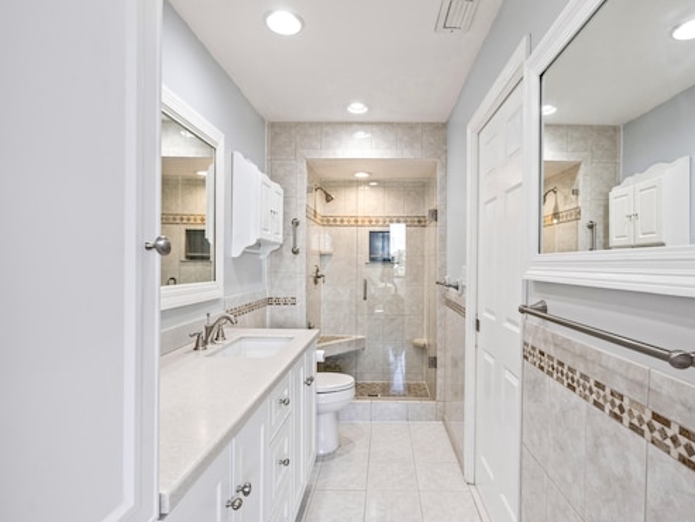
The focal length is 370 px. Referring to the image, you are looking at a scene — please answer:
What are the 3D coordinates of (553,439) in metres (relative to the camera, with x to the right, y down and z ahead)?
(0.64, 0.55, 1.08)

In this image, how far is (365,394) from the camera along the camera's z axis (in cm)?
351

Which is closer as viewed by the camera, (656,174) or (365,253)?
(656,174)

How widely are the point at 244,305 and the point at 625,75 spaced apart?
7.95 feet

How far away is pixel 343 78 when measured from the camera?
90.2 inches

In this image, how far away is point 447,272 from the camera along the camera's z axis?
112 inches

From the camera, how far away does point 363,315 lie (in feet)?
13.5

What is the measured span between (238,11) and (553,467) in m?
2.19

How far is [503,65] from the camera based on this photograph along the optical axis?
59.3 inches

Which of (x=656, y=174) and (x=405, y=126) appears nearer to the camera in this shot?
(x=656, y=174)

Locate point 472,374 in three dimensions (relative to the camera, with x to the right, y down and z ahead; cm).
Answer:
(75, 67, 211)

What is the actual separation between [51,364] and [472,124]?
210 centimetres

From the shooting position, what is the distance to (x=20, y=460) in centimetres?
44

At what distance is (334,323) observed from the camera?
413 centimetres

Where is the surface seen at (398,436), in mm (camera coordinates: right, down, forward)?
(408, 1341, 2818)

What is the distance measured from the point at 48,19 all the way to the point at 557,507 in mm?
1527

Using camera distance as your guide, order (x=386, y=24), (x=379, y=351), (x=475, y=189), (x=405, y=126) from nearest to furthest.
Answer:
(x=386, y=24)
(x=475, y=189)
(x=405, y=126)
(x=379, y=351)

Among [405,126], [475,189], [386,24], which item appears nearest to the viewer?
[386,24]

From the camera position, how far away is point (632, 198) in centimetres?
74

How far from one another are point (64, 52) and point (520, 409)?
1542mm

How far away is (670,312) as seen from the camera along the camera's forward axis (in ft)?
2.10

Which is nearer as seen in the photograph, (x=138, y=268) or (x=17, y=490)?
(x=17, y=490)

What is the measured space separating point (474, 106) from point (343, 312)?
8.75 ft
